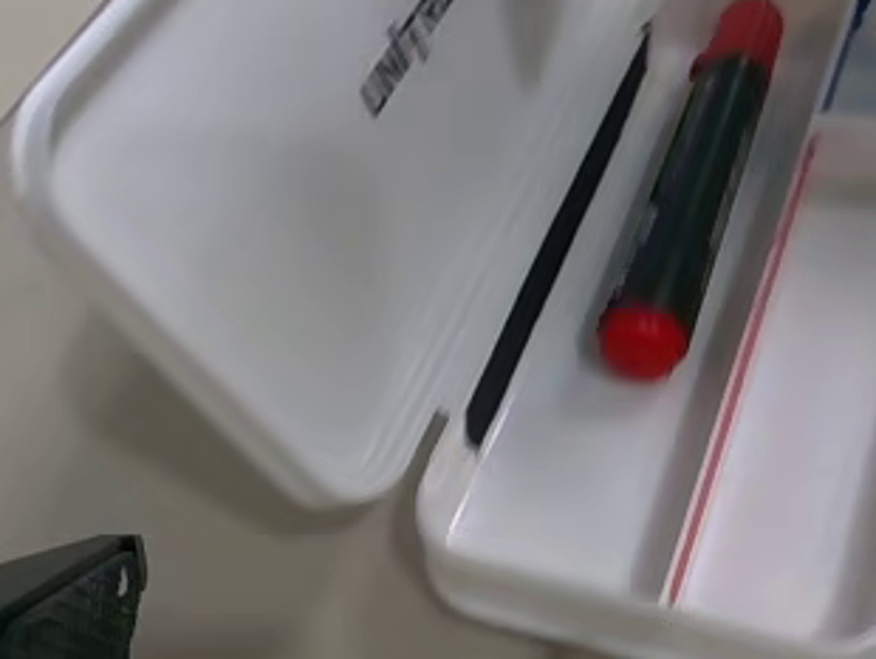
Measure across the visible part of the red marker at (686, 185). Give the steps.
True size ≈ 1.8 cm
Opposite edges: (658, 175), (732, 202)
Size in the image = √((732 - 658)² + (202 - 175)²) = 79 px
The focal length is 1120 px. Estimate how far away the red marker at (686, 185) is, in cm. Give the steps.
Distance from the camera = focal length · true size / size in the image = 1120 · 1.8 / 79 = 25.5 cm
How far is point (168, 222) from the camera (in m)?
0.173
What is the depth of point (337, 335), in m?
0.203
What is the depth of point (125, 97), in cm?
16.7
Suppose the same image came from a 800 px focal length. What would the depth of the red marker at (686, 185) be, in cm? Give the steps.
Distance from the camera = focal length · true size / size in the image = 800 · 1.8 / 79 = 18.2 cm
